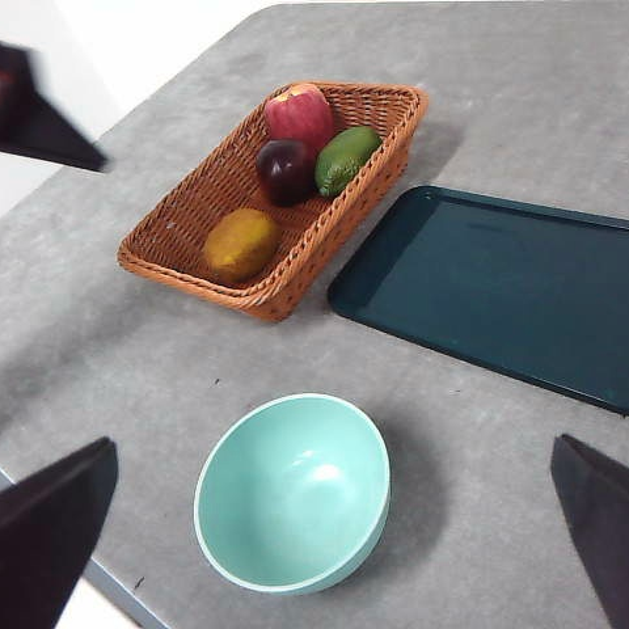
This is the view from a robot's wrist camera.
Prompt: Which side of the fingers is the bowl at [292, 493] on, and how far over?
1) 28 mm left 2) 28 mm right
Response: 1)

Prompt: The green fruit is how far from the camera?
1) 535 mm 2) 375 mm
Response: 1)

Prompt: Should the end effector go left or right so it's aligned with the plate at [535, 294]?
1) left 2) right
Response: 2)

Prompt: Is the green fruit positioned to the left or right of the gripper in this frame?
1) left 2) right
Response: 2)

Prompt: Camera distance of the bowl?
1) 188 mm 2) 270 mm 3) 131 mm 4) 388 mm
Response: 4)

Prompt: To get the bowl straight ahead of the gripper, up or down in its camera view?
1) up 2) down
Response: 2)

